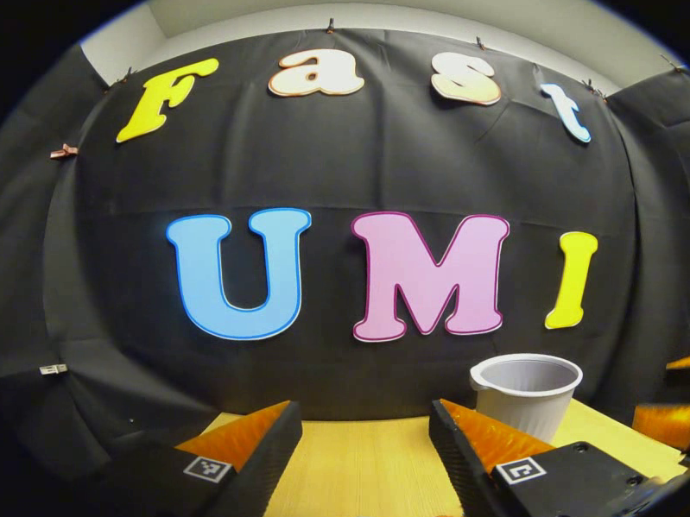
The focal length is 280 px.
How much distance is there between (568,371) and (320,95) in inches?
34.20

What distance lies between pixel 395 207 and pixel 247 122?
15.83 inches

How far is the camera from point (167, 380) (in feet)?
1.79

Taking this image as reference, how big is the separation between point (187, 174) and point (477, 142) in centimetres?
66.7

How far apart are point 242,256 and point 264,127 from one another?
1.083 feet

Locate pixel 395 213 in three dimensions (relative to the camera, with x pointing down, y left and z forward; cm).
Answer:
(-10.4, -10.0, 54.3)

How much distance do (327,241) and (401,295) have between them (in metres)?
0.20

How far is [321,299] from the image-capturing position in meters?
0.56

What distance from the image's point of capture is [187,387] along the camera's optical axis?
557 mm

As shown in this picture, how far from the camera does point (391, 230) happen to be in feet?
1.79

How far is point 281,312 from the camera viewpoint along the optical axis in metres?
0.55

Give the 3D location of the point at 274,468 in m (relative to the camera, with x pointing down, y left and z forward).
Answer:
(0.103, 0.034, 0.085)

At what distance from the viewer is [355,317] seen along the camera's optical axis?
56.1 centimetres

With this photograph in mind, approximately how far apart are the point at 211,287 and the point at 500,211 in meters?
0.67

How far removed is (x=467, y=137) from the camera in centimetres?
54.0

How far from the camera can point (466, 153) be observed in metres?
0.54

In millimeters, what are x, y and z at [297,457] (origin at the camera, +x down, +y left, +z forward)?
(505, 119, 467)

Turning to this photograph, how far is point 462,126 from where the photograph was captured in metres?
0.54
